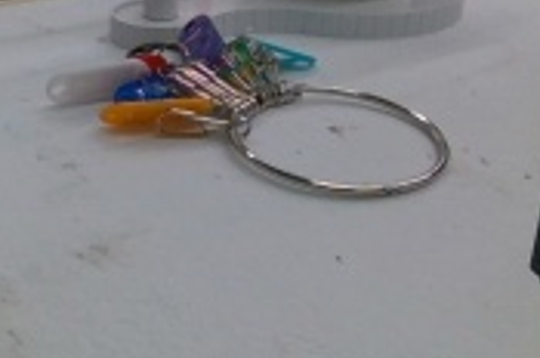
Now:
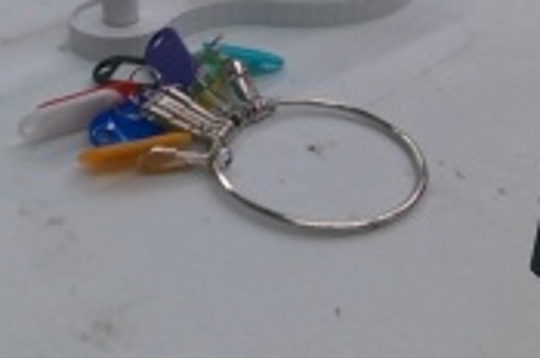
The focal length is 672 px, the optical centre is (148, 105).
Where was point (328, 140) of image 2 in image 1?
[351, 124]
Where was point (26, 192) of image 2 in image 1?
[45, 142]
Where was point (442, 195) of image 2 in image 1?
[463, 175]
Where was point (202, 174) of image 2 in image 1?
[219, 140]
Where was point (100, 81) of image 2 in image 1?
[131, 57]
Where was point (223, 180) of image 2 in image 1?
[239, 146]
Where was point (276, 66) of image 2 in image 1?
[308, 64]
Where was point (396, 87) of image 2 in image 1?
[428, 89]
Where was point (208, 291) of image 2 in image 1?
[209, 230]
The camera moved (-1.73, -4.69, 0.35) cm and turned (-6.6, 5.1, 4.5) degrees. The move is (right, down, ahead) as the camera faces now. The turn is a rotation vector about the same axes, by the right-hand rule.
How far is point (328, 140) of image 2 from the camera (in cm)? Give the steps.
In image 1: (351, 124)
Lens distortion: small
Corrected for the turn = (351, 124) rotated by (6.6, -5.1, -4.5) degrees = (286, 33)
Disparity in y = 33 - 140 = -107 px
Pixels from centre = 33 - 105 = -72 px
Depth = (focal length * move down - pixels from centre * move ahead) / disparity = (672 * (-4.69) - (-72) * 0.35) / (-107) = (-3151.68 - (-25.2)) / (-107) = -3126.48 / (-107) = 29.2 cm
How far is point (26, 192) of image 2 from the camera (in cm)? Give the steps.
In image 1: (45, 142)
Lens distortion: small
Corrected for the turn = (45, 142) rotated by (6.6, -5.1, -4.5) degrees = (-17, 75)
Disparity in y = 75 - 192 = -117 px
Pixels from centre = 75 - 105 = -30 px
Depth = (focal length * move down - pixels from centre * move ahead) / disparity = (672 * (-4.69) - (-30) * 0.35) / (-117) = (-3151.68 - (-10.5)) / (-117) = -3141.18 / (-117) = 26.8 cm
